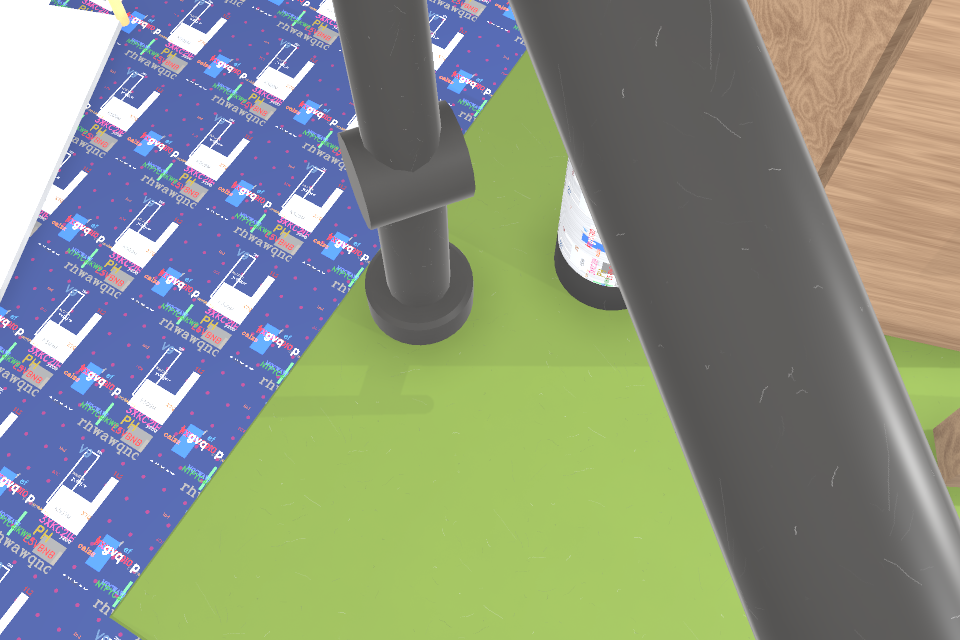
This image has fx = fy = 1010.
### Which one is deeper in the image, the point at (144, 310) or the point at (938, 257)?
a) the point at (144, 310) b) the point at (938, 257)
a)

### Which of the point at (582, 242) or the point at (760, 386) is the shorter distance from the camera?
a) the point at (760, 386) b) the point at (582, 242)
a)

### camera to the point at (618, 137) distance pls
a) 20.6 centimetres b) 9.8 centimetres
a)

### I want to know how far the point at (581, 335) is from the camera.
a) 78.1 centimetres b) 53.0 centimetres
a)

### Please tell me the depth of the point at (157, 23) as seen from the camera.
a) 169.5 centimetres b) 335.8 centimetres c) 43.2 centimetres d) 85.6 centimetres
a)

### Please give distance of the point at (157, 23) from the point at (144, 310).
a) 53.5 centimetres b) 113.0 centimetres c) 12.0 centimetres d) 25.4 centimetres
a)

